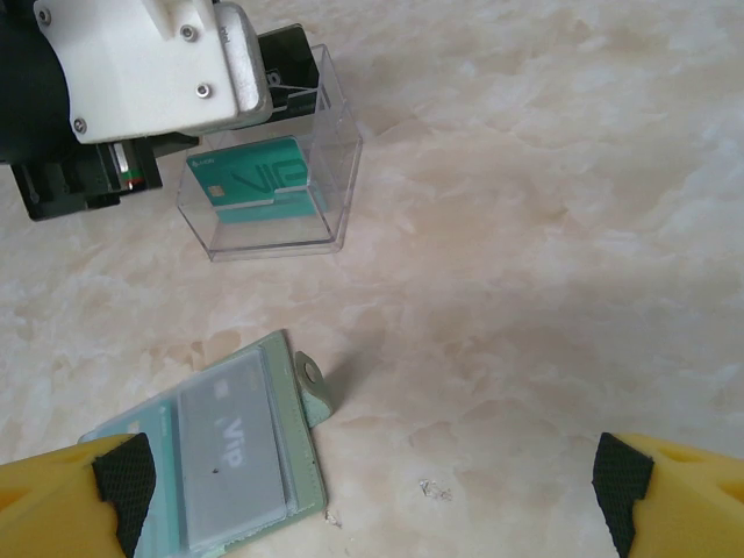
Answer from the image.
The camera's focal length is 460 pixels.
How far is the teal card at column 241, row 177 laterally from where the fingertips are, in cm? left by 8.5 centimeters
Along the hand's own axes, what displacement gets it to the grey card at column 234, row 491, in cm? left by 7.2 centimeters, then down by 12.6 centimeters, then forward by 9.7 centimeters
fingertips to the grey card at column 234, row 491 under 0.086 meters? nope
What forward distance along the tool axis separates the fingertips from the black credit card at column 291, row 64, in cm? 25.6 centimeters
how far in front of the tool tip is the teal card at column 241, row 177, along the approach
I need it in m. 0.229 meters
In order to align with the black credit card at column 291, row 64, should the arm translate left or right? left
